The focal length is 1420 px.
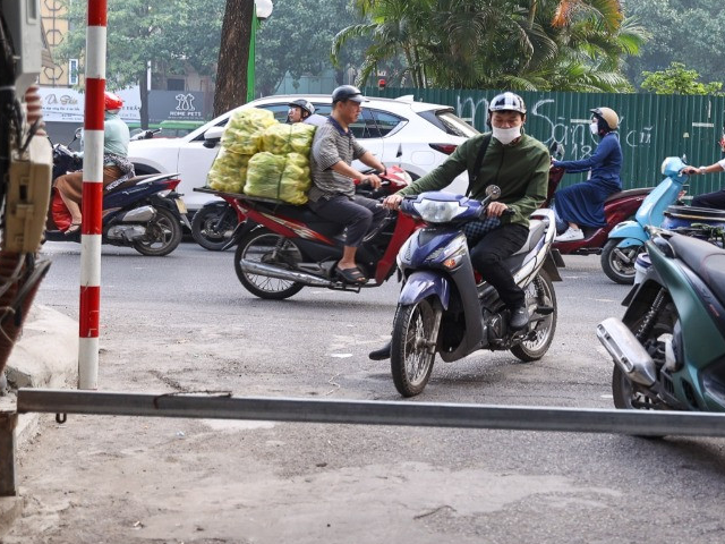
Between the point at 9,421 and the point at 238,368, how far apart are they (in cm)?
342

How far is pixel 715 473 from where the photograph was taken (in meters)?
6.18

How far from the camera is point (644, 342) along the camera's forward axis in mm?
6799

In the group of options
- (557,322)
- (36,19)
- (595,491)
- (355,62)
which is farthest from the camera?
(355,62)

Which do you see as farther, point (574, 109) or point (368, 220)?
point (574, 109)

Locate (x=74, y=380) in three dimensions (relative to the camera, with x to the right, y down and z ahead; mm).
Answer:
(-1555, 584, 7817)

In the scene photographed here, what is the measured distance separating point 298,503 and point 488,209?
2.92m

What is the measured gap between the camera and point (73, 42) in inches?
2710

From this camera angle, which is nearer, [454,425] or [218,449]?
[454,425]

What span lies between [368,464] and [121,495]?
113cm

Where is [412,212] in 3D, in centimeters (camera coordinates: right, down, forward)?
(29, -34, 803)

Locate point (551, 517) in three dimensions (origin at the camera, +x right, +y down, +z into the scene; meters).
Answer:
(0.73, 0.95, 5.46)

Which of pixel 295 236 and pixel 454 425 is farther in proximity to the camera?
pixel 295 236

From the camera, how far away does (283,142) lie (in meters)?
11.9

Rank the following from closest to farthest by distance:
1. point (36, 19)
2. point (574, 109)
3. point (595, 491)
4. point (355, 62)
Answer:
point (36, 19) < point (595, 491) < point (574, 109) < point (355, 62)

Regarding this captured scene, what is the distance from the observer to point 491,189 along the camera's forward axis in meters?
8.17

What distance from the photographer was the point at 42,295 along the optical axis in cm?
1198

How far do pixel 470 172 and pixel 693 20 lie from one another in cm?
5772

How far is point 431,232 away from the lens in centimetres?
796

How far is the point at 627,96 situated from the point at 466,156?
56.1 ft

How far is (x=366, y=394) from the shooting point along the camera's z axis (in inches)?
310

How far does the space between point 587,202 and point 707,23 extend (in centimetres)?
5053

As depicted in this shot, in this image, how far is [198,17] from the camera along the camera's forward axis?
63018 mm
